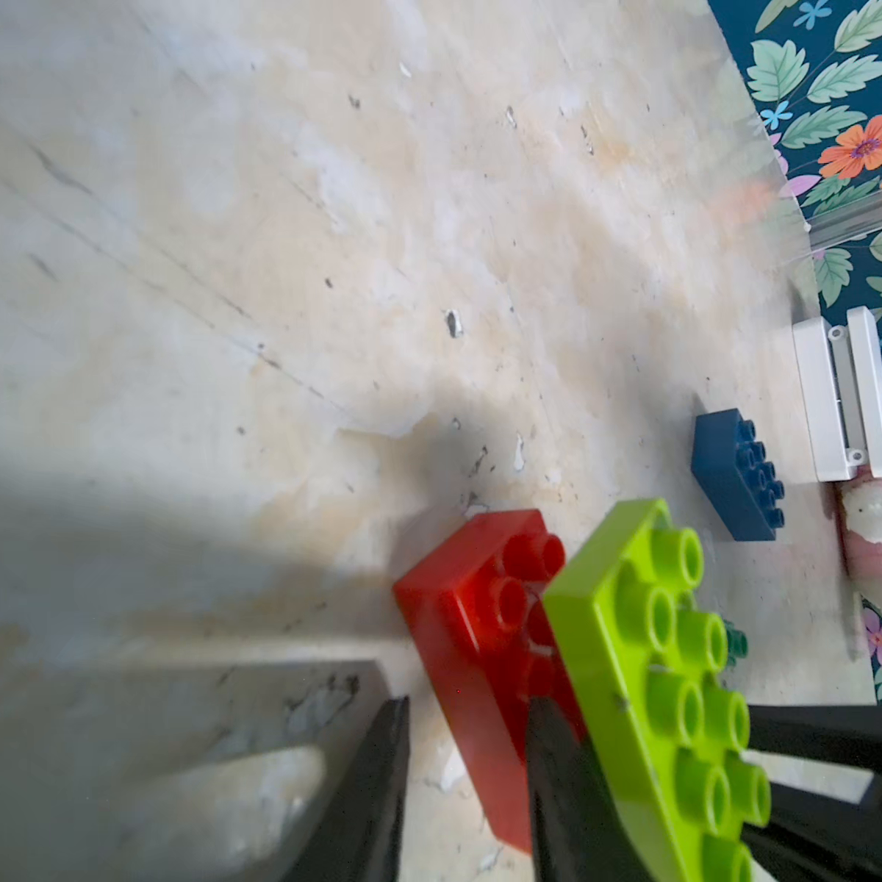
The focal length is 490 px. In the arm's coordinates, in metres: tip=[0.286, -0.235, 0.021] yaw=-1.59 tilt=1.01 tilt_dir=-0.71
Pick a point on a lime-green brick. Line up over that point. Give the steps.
Lime-green brick: at (642, 647)
Going straight down, the gripper lands at: (471, 722)
Gap right in the picture ≈ -0.002 m
Gap up in the picture ≈ 0.017 m
Picture right, in the arm's axes = (cos(yaw), sin(yaw)) = (cos(-1.59), sin(-1.59)) = (-0.019, -1.000)
Picture up, in the arm's axes = (-sin(yaw), cos(yaw)) = (1.000, -0.019)
Move = gap right * picture right + gap up * picture up = -0.002 * (-0.019, -1.000) + 0.017 * (1.000, -0.019) = (0.017, 0.002) m
Target = tip + move = (0.286, -0.235) + (0.017, 0.002) = (0.303, -0.233) m
Length of the move = sqrt(0.017^2 + 0.002^2) = 0.017 m
Lined up before moving (within 0.02 m)? 0.017 < 0.02, so yes
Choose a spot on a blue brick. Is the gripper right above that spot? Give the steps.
Blue brick: at (735, 472)
Going straight down, the gripper lands at: (471, 722)
Gap right in the picture ≈ 0.153 m
Gap up in the picture ≈ 0.066 m
Picture right, in the arm's axes = (cos(yaw), sin(yaw)) = (cos(-1.59), sin(-1.59)) = (-0.019, -1.000)
Picture up, in the arm's axes = (-sin(yaw), cos(yaw)) = (1.000, -0.019)
Move = gap right * picture right + gap up * picture up = 0.153 * (-0.019, -1.000) + 0.066 * (1.000, -0.019) = (0.063, -0.154) m
Target = tip + move = (0.286, -0.235) + (0.063, -0.154) = (0.349, -0.389) m
Length of the move = sqrt(0.063^2 + (-0.154)^2) = 0.166 m
Lined up (within 0.02 m)? 0.166 >= 0.02, so no
